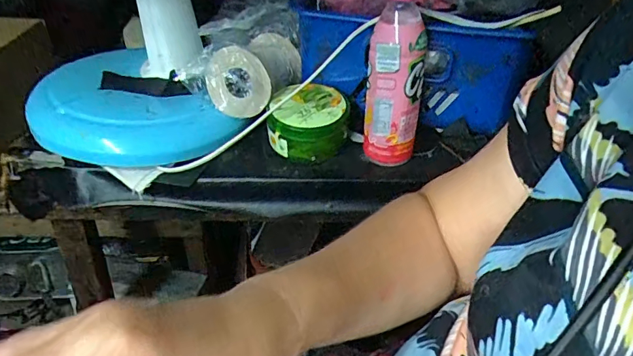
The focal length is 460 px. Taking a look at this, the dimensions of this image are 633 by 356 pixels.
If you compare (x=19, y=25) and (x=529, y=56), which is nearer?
(x=529, y=56)

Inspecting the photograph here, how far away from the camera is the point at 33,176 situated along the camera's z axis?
56.0 cm

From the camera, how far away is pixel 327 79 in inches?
23.67

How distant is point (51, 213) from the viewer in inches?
23.49

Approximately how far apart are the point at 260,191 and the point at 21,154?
11.63 inches

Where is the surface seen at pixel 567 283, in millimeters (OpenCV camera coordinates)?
(111, 46, 200)

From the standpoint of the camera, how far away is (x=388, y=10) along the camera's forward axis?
492 mm

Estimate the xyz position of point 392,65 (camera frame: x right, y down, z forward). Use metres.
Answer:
(0.081, -0.120, 0.483)

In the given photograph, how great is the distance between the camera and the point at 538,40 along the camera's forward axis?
21.05 inches

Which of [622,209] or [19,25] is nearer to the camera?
[622,209]

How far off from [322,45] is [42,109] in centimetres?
35.6

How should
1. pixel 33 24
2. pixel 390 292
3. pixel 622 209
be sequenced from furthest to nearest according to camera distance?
1. pixel 33 24
2. pixel 390 292
3. pixel 622 209

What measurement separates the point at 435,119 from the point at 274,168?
0.737ft

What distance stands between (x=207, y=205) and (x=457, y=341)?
0.355 meters

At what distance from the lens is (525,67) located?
21.60 inches

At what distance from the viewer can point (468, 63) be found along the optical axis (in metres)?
0.536

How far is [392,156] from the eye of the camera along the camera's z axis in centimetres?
55.5

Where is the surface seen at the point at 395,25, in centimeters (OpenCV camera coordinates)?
(8.2, -15.8, 47.2)

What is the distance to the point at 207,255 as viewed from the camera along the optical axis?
2.955 ft

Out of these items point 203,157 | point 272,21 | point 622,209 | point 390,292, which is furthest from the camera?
point 272,21

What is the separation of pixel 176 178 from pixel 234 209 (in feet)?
0.253

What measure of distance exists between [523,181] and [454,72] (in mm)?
312

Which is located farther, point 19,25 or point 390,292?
point 19,25
